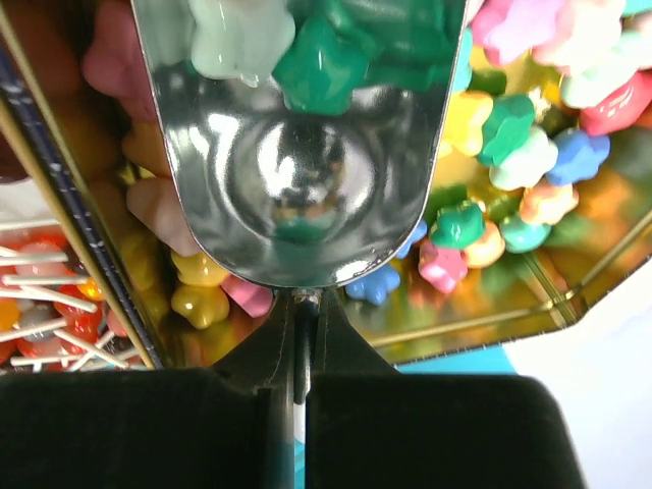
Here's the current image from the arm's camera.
If I'm looking through this camera, how far away is the spot at pixel (163, 210) in m? Answer in JSON.
=> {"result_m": 0.110}
Is the spot at pixel (626, 203) nearer to the point the photo was taken from than the spot at pixel (189, 156)? Answer in JSON.
=> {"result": false}
Please report the distance between the lens and the spot at pixel (358, 372). Answer in m. Answer in JSON.
=> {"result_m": 0.077}
camera to the spot at pixel (574, 223) distance pls
Answer in m. Answer in JSON.
=> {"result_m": 0.174}
How far does the camera sit from the spot at pixel (431, 256) in m? Answer in JSON.
=> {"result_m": 0.173}
